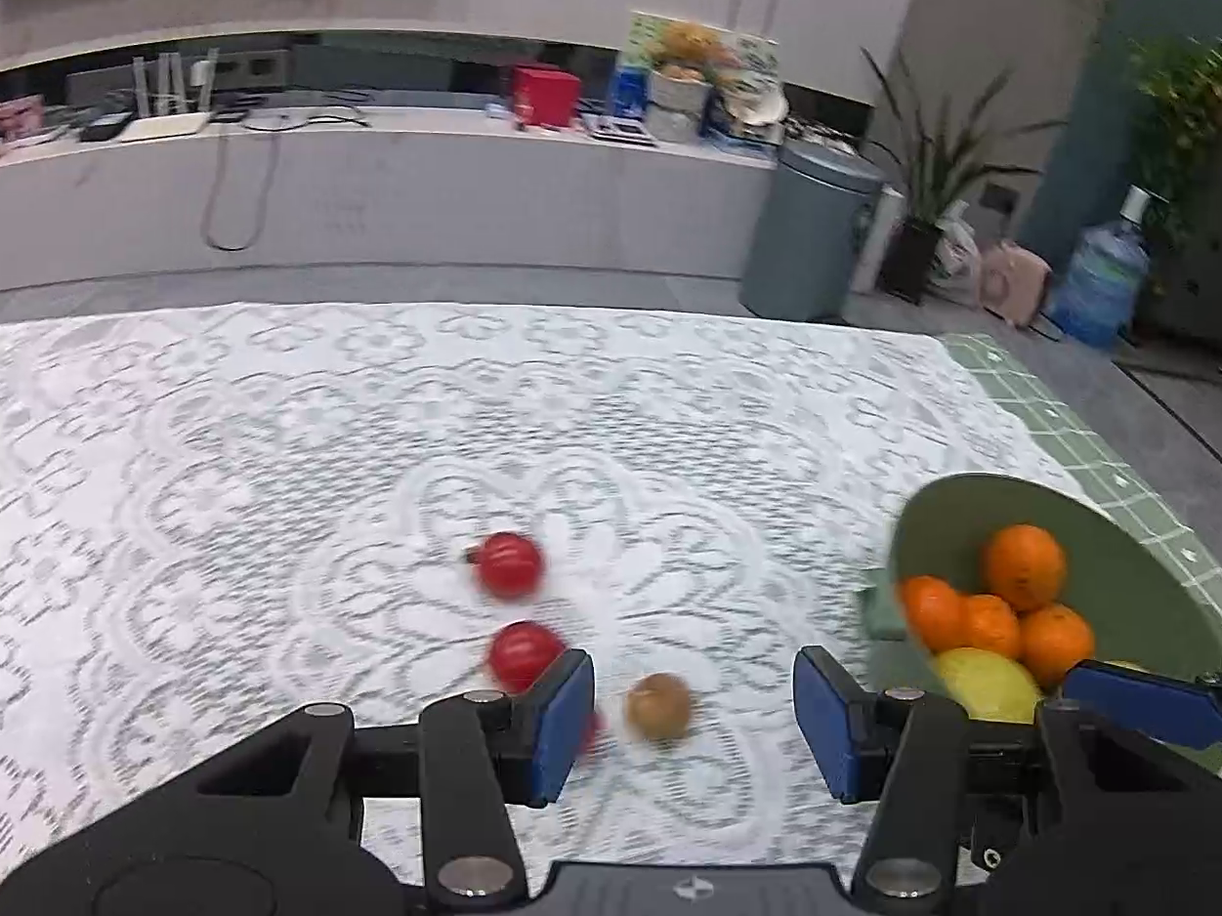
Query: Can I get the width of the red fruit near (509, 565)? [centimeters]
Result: 3.2
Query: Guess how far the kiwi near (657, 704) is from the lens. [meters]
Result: 0.280
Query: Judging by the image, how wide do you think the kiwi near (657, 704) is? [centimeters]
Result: 2.8
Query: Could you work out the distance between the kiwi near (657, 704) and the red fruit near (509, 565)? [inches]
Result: 3.6
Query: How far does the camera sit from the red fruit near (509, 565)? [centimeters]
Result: 31.6
